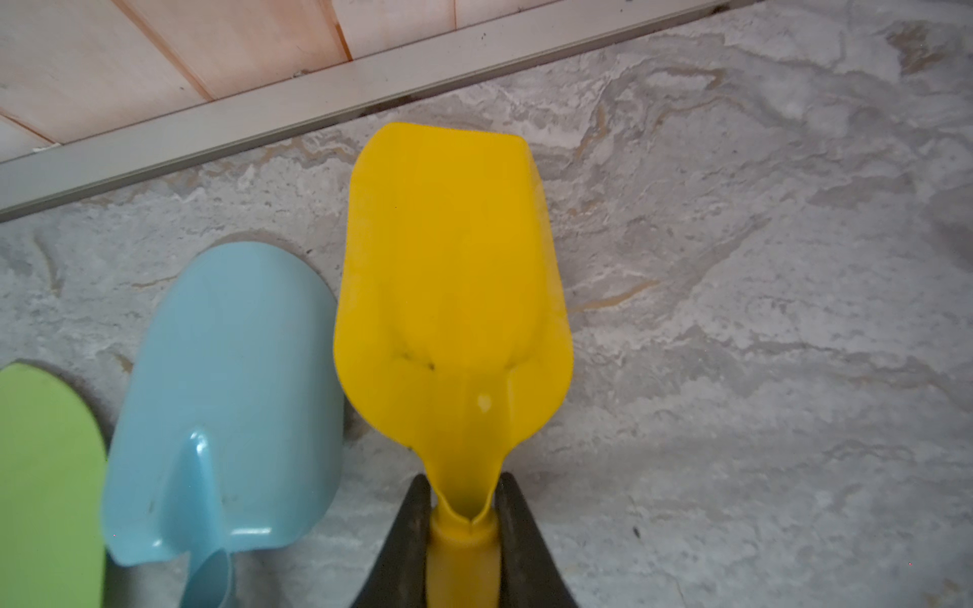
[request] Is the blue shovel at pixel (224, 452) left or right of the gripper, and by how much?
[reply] 0.065 m left
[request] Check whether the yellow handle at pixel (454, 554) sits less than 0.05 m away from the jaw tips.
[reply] yes
